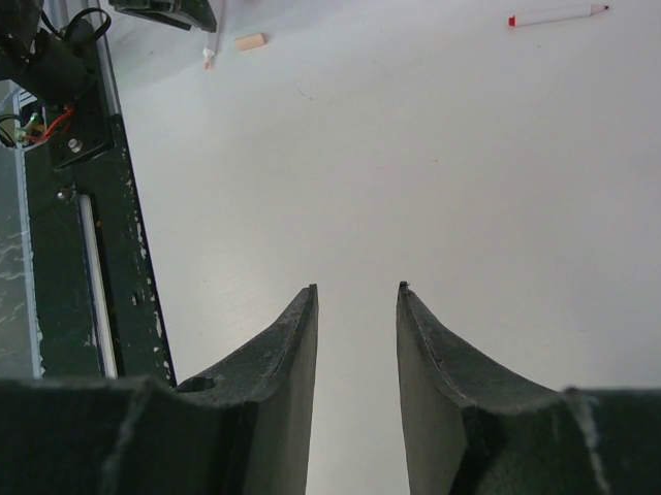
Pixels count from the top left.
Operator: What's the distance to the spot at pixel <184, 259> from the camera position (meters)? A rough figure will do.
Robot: 0.42
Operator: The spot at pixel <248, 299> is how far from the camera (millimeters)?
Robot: 390
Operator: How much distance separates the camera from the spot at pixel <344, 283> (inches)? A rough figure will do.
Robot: 15
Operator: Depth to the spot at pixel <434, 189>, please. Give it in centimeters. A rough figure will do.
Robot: 37
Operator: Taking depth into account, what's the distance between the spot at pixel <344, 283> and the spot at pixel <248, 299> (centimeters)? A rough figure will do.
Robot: 9
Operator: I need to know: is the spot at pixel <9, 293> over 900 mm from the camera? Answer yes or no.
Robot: no
